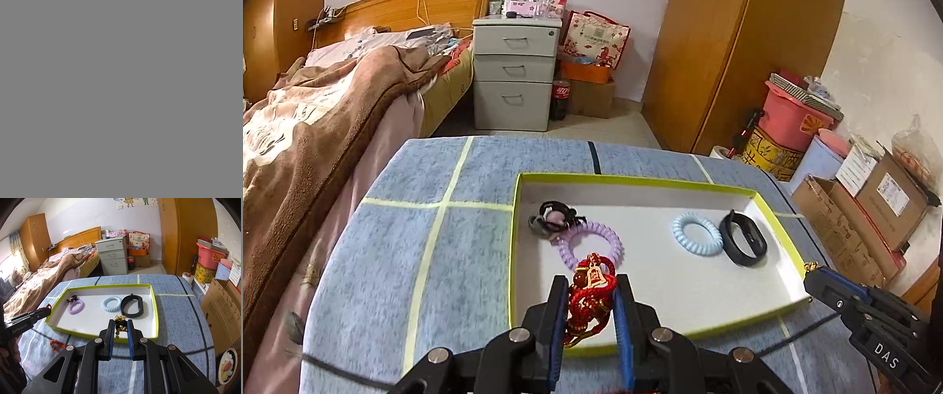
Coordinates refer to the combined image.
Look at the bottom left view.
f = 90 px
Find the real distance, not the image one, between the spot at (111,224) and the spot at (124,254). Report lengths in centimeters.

71.4 cm

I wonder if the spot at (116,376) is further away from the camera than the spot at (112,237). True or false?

False

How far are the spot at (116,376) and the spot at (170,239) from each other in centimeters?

125.0 cm

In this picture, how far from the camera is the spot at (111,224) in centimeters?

122.0 cm

